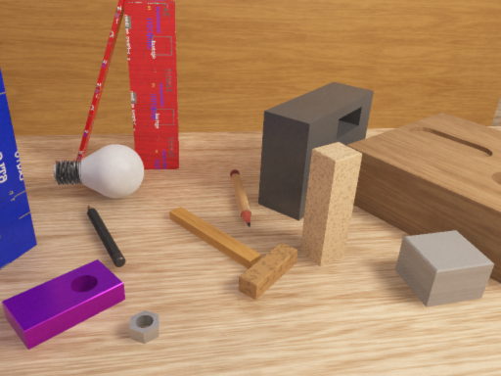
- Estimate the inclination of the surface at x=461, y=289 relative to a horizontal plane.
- ~90 degrees
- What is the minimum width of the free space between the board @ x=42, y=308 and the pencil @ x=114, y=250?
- ~0.013 m
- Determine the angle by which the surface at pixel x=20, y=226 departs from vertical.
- ~0 degrees
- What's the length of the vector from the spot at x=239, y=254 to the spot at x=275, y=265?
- ~0.038 m
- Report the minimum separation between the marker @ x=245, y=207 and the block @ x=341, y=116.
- ~0.012 m
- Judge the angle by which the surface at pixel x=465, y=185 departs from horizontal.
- ~0 degrees
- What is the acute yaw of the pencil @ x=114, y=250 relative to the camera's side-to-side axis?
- ~59 degrees
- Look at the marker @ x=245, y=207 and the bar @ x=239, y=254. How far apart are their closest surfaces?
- ~0.027 m
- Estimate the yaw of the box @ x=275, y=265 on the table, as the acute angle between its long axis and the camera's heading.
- ~35 degrees
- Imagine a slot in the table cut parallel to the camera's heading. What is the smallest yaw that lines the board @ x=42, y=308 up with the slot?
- ~44 degrees
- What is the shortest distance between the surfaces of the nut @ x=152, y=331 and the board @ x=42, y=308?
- ~0.028 m
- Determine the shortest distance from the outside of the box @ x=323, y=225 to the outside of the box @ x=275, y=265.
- ~0.014 m
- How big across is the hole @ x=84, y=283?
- ~0.019 m
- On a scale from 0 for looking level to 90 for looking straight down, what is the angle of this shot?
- ~28 degrees
